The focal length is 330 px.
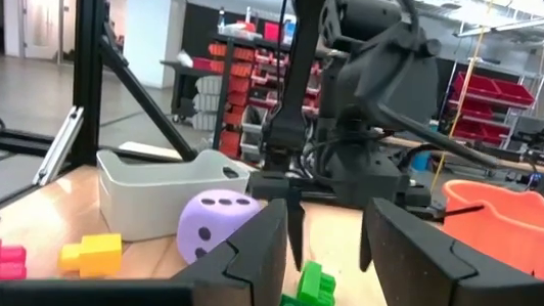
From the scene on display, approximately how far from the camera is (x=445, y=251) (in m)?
0.07

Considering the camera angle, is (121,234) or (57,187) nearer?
(121,234)

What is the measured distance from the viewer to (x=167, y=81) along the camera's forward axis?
4.98 m

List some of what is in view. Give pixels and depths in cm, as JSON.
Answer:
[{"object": "green blocks", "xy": [308, 296], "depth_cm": 33.7}]

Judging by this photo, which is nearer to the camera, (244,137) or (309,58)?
(309,58)

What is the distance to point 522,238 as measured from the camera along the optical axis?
0.35 m

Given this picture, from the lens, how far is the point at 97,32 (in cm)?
58.0

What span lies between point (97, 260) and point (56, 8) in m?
5.85

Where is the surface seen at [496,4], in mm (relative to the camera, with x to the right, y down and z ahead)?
(3145, -2080, 4397)

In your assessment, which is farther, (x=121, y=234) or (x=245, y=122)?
(x=245, y=122)

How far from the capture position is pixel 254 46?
7.830 feet

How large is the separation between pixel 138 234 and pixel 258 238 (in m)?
0.40

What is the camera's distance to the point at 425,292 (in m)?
0.07

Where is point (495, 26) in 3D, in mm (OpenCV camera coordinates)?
(3250, -1846, 4566)

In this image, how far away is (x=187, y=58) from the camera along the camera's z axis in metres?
3.59

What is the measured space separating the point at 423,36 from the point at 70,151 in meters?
0.62

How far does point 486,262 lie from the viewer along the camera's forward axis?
0.197ft

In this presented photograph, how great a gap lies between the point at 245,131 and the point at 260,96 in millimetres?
283
